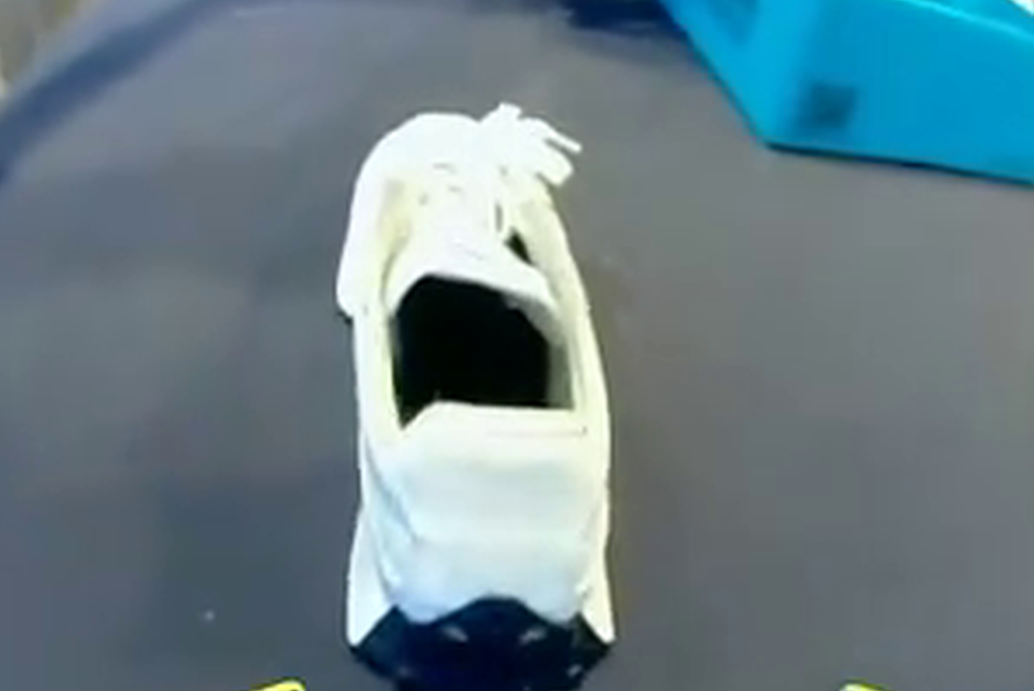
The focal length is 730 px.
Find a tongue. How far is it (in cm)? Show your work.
Pixel: (452, 251)
Edge pixels: (394, 264), (546, 278)
Span in pixels = √((546 - 394)² + (278 - 264)²) = 153 px
True span ≈ 4.7 cm
Depth = focal length × true span / span in pixels = 730 × 4.7 / 153 = 22.4 cm
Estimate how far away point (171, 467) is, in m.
0.273
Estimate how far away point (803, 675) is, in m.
0.255
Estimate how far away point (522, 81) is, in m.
0.506
